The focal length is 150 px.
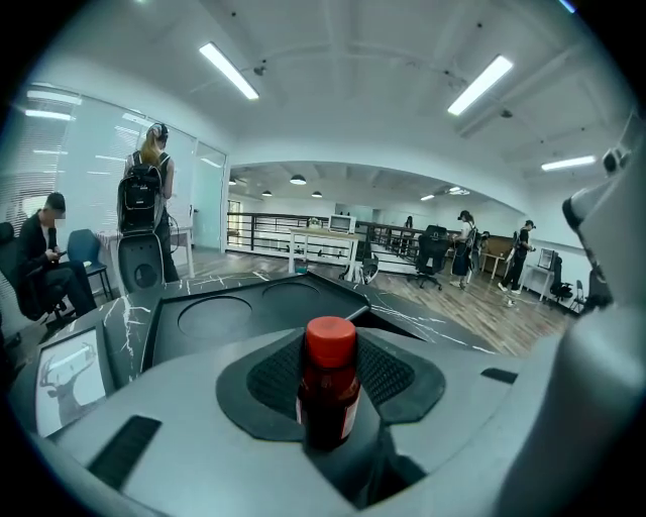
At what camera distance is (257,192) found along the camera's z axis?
4495 millimetres

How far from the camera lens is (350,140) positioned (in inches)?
102.34

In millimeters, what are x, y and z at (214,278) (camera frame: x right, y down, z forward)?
(-318, 62, 372)

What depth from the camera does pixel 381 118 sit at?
2.404m

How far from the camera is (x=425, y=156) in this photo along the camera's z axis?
2.483m

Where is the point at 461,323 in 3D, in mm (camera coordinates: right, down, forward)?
(1601, 800, 1366)

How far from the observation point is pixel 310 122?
2578 millimetres

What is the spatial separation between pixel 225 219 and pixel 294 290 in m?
3.827

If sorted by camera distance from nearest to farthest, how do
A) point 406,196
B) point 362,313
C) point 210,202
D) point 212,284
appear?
1. point 362,313
2. point 212,284
3. point 210,202
4. point 406,196

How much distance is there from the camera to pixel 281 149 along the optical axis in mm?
2775

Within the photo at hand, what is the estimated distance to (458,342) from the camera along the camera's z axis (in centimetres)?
20.4

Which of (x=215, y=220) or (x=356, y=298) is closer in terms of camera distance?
(x=356, y=298)

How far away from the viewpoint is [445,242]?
2001 mm

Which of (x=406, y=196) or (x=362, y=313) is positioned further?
(x=406, y=196)

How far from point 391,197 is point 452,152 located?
7.135 feet

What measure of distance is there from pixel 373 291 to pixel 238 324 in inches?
14.06

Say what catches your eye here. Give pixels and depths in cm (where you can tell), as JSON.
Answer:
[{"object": "red cap", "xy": [331, 342]}, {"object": "box", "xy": [242, 313], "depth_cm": 15.1}]

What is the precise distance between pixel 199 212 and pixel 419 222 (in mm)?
6176
